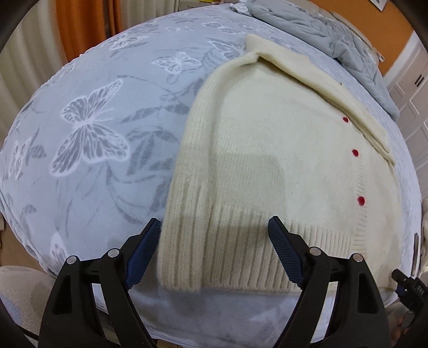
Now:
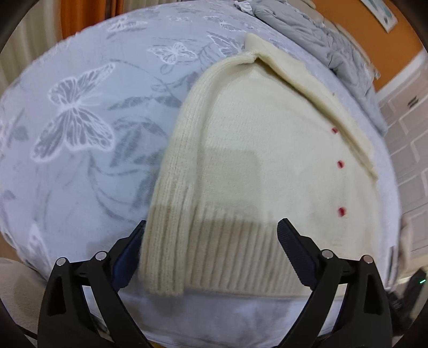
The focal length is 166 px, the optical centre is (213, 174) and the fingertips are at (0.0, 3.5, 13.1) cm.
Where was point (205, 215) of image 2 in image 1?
[222, 213]
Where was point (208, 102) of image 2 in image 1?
[215, 105]
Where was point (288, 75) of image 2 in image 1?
[293, 70]
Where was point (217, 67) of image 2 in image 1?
[220, 71]
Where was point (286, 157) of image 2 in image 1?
[299, 151]
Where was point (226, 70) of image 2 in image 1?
[229, 72]
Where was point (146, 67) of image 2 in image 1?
[152, 79]
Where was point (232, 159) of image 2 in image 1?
[244, 158]
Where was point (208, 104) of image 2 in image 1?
[215, 107]
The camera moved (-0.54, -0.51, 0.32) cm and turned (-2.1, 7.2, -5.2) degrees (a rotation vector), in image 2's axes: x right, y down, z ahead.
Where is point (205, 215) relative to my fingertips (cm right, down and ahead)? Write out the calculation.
Same point in image 1: (222, 213)
Lens distortion: small
Corrected for the turn = (222, 213) rotated by (2.1, -7.2, 5.2) degrees = (198, 206)
Disparity in y = 206 − 215 = -9 px, too small to triangulate
Estimated depth ≈ 11.4 cm
Right of the camera = (x − centre x) × depth / focal length = (205 − 213) × 11.4 / 166 = -0.5 cm
Down from the camera = (y − centre y) × depth / focal length = (215 − 174) × 11.4 / 166 = 2.8 cm
Offset = (right, down, depth) − fingertips = (-0.5, 2.8, 11.4) − (0.0, 3.5, 13.1) = (-0.5, -0.7, -1.7) cm
Would the fingertips close on that exact spot? maybe
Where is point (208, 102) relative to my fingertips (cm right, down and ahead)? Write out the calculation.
Same point in image 1: (215, 105)
Lens distortion: small
Corrected for the turn = (215, 105) rotated by (2.1, -7.2, 5.2) degrees = (201, 97)
Disparity in x = 201 − 208 = -7 px, too small to triangulate
Estimated depth ≈ 13.9 cm
Right of the camera ≈ -0.5 cm
Down from the camera ≈ -6.5 cm
Offset = (right, down, depth) − fingertips = (-0.5, -6.5, 13.9) − (0.0, 3.5, 13.1) = (-0.5, -10.0, 0.8) cm
Would the fingertips close on that exact spot? no
